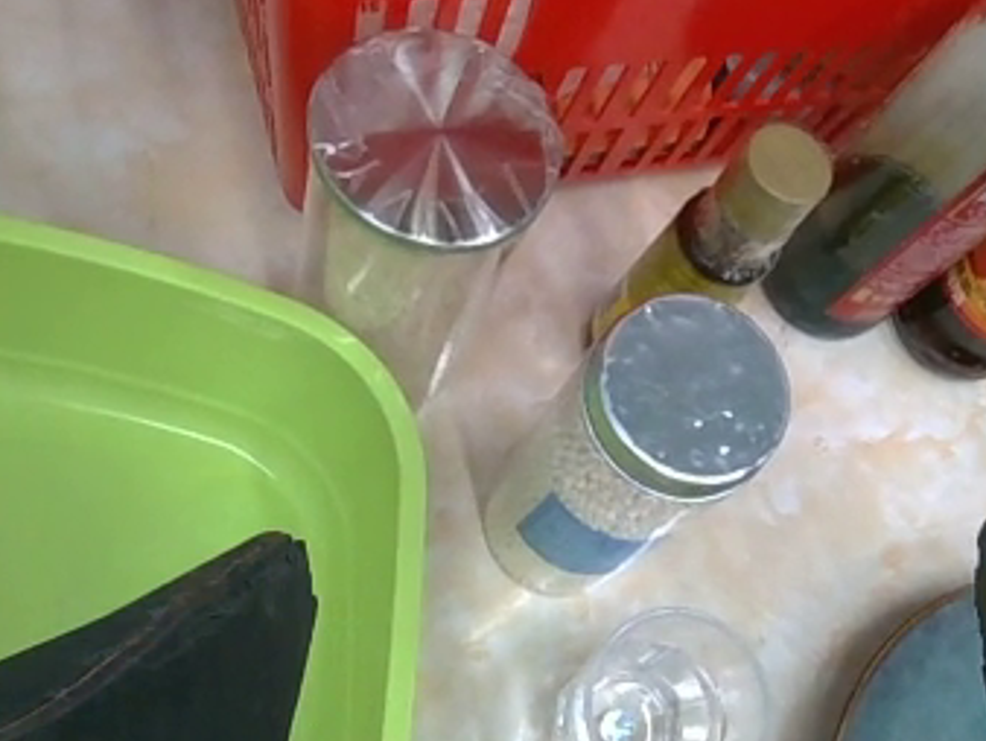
Which half of the picture (right or left) would you mask so that the metal lid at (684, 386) stays visible? Answer in JSON. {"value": "left"}
Which side edge of the image, left or right, would the metal lid reach if pushed sideways along the longest route out? Answer in JSON. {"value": "left"}
